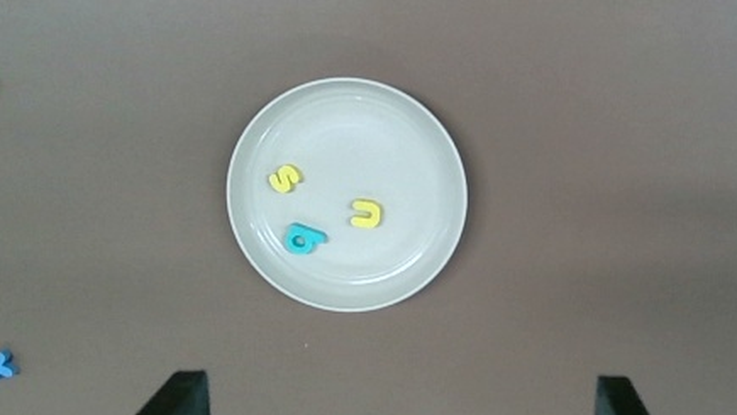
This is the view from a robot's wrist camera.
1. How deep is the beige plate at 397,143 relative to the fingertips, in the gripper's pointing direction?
Around 394 millimetres.
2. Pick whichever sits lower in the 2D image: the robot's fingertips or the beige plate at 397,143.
The robot's fingertips.
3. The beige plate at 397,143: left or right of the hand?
Left.
